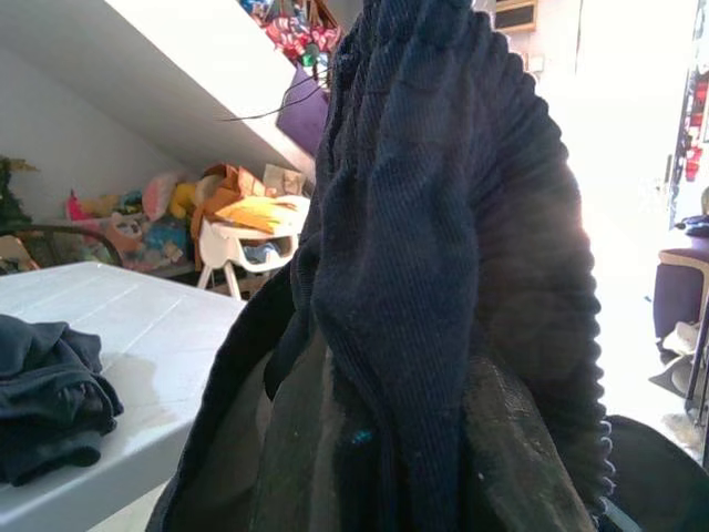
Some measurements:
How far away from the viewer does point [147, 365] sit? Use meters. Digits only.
0.487

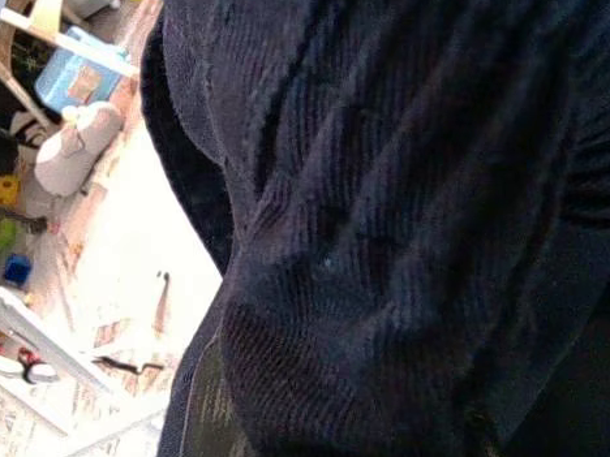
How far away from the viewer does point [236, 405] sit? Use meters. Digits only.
0.056

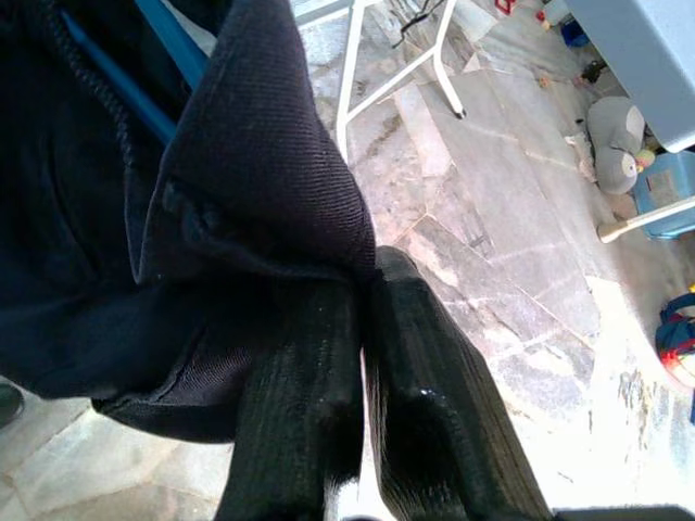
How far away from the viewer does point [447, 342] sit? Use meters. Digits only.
0.064

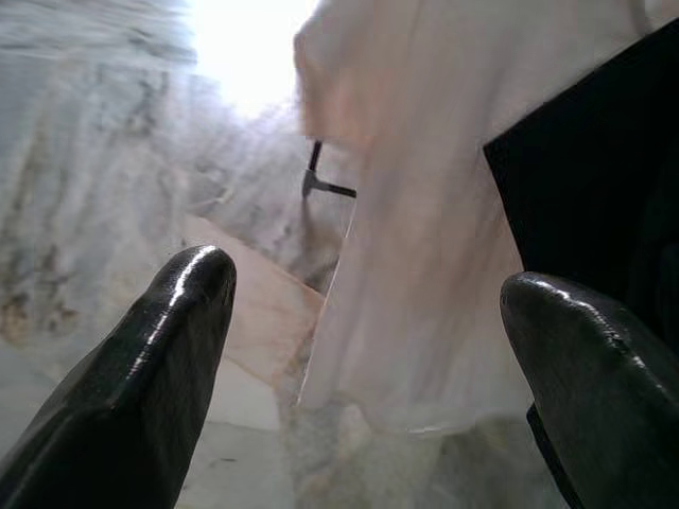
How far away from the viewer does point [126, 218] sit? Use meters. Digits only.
0.878

